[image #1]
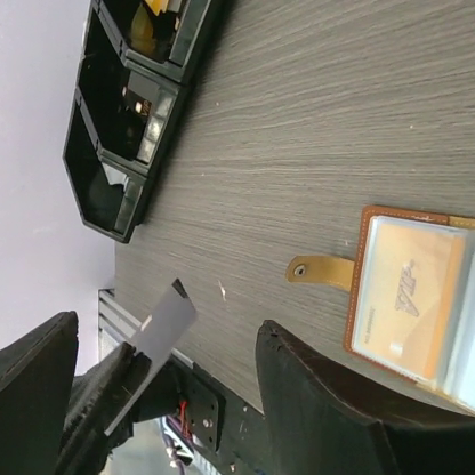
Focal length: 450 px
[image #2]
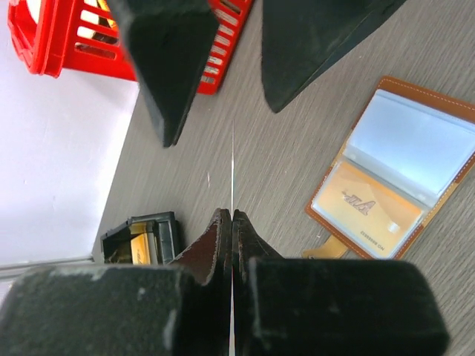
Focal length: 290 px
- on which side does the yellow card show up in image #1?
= right
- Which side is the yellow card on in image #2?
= right
